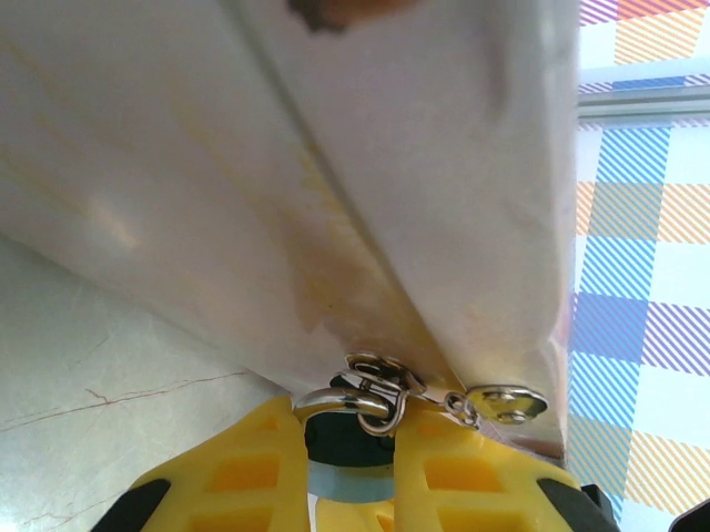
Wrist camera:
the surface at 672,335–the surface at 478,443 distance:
65.8 cm.
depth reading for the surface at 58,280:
10.0 cm.
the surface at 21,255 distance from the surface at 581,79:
74.4 cm.
